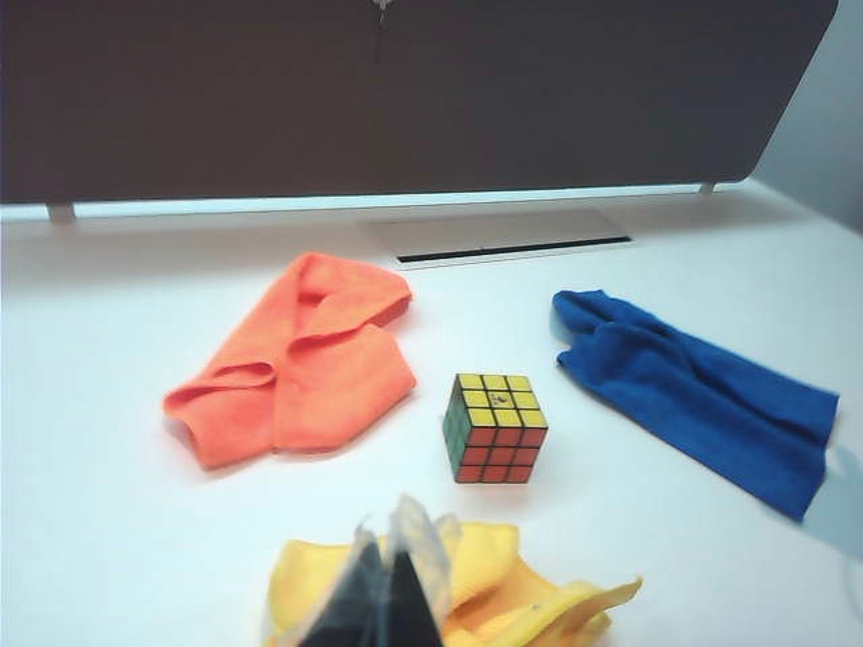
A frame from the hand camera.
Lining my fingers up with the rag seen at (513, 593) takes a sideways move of 50 millimetres right.
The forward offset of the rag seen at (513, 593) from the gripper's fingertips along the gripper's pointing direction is 184 millimetres.
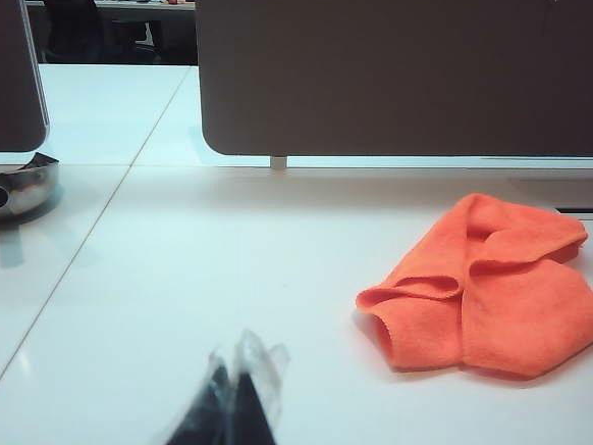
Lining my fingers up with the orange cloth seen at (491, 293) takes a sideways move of 180 millimetres right.
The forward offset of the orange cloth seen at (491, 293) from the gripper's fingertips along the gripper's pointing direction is 227 millimetres.
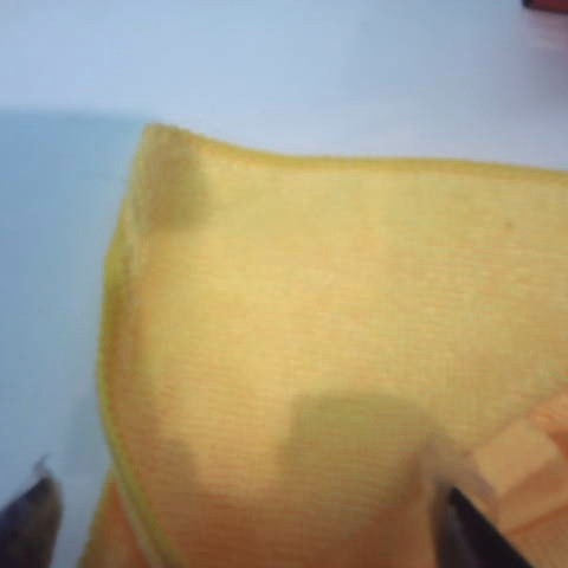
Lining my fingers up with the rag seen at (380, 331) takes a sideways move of 30 millimetres right.
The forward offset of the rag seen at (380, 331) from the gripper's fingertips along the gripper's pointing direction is 44 millimetres.
